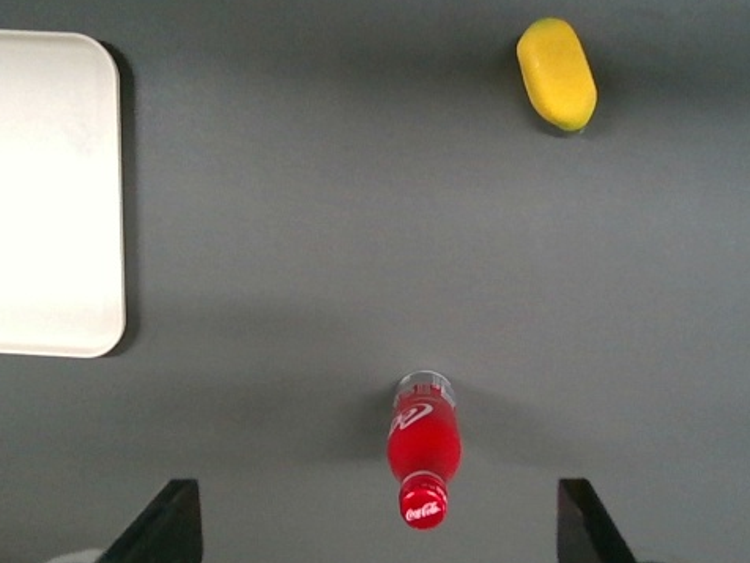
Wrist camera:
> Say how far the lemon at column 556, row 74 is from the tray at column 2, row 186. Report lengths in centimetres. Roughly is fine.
46 centimetres
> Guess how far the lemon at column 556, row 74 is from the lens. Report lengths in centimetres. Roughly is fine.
44 centimetres
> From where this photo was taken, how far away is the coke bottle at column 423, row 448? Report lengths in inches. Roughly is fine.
15 inches
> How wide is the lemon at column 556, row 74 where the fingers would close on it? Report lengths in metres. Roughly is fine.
0.05 metres
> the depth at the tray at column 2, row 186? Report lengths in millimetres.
507 millimetres
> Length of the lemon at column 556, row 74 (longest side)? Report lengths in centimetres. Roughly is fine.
9 centimetres
